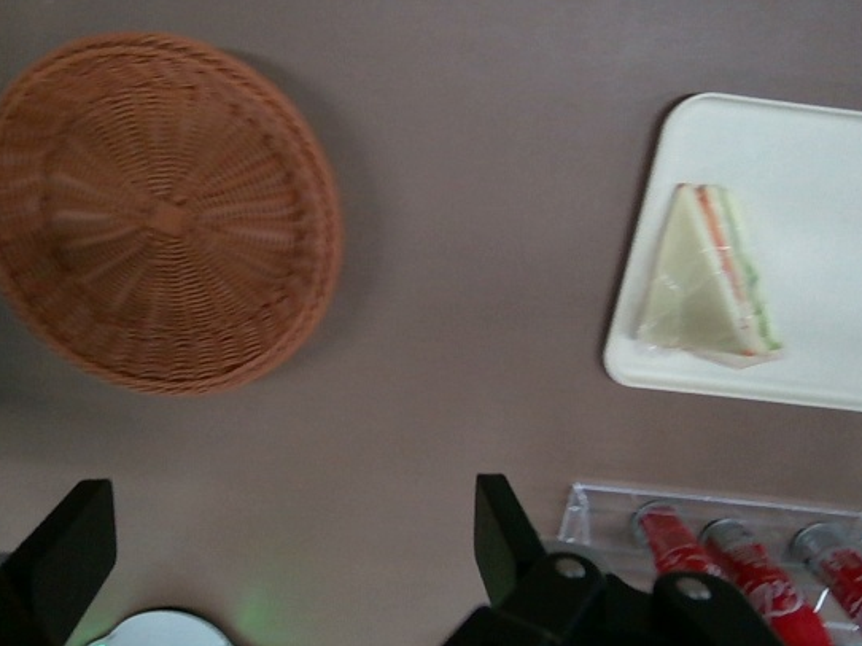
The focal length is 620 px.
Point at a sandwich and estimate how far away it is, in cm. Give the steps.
Pixel: (708, 276)
Opposite edges: (703, 357), (739, 220)
Size in the image = sqrt((739 - 703)**2 + (357 - 220)**2) = 142 px
Real size ~ 12.7 cm
Distance from the camera = focal length * real size / size in the image = 620 * 12.7 / 142 = 55.5 cm
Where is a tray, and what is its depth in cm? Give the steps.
Pixel: (823, 202)
Opposite edges: (742, 399), (774, 101)
Size in the image = sqrt((774 - 742)**2 + (399 - 101)**2) = 300 px
Real size ~ 26.9 cm
Distance from the camera = focal length * real size / size in the image = 620 * 26.9 / 300 = 55.6 cm
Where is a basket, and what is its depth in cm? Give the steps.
Pixel: (155, 212)
Opposite edges: (43, 59), (273, 366)
Size in the image = sqrt((273 - 43)**2 + (366 - 59)**2) = 384 px
Real size ~ 29.3 cm
Distance from the camera = focal length * real size / size in the image = 620 * 29.3 / 384 = 47.3 cm
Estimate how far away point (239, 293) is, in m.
0.541
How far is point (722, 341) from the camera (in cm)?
54.7
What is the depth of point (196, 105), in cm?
49.3
